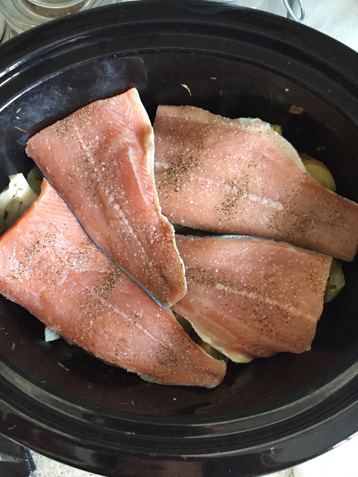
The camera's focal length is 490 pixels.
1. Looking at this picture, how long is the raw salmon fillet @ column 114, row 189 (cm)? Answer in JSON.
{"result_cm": 14.5}
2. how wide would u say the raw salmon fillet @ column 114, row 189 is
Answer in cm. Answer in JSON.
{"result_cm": 6.1}
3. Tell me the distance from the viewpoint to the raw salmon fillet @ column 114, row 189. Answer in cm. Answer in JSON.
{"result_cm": 32.8}
